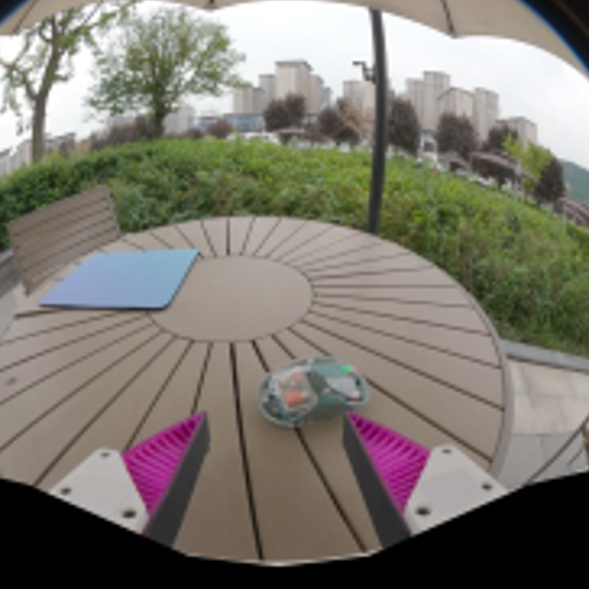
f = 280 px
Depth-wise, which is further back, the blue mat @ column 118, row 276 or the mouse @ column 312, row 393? blue mat
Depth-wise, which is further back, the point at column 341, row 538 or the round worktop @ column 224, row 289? round worktop @ column 224, row 289
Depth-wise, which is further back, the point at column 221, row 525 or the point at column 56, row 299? point at column 56, row 299
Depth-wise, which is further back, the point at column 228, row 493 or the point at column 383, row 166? point at column 383, row 166
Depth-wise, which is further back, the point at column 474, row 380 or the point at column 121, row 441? point at column 474, row 380
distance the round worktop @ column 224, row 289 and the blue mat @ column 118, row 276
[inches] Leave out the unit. 8
